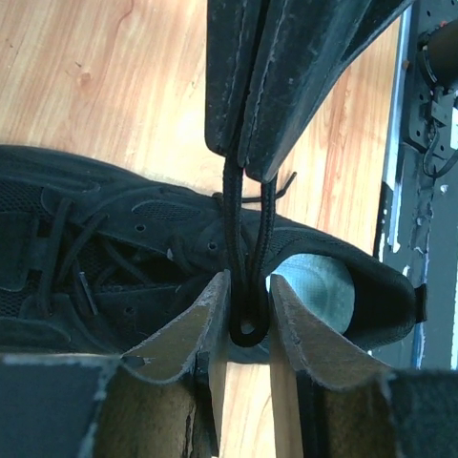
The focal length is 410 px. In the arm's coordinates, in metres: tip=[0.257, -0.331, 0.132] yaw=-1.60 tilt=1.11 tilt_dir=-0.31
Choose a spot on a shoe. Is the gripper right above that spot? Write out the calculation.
Shoe: at (25, 250)
Spot straight below the gripper: (149, 285)
Error right in the image ≈ -0.071 m
Error up in the image ≈ 0.010 m
Image right, in the arm's axes = (cos(yaw), sin(yaw)) = (cos(-1.60), sin(-1.60)) = (-0.029, -1.000)
Image up, in the arm's axes = (-sin(yaw), cos(yaw)) = (1.000, -0.029)
Move = error right × image right + error up × image up = -0.071 × (-0.029, -1.000) + 0.010 × (1.000, -0.029) = (0.012, 0.071) m
New position = tip + move = (0.257, -0.331) + (0.012, 0.071) = (0.269, -0.260) m
Distance to move = √(0.012² + 0.071²) = 0.072 m
Lined up (within 0.02 m)? 0.072 ≥ 0.02, so no
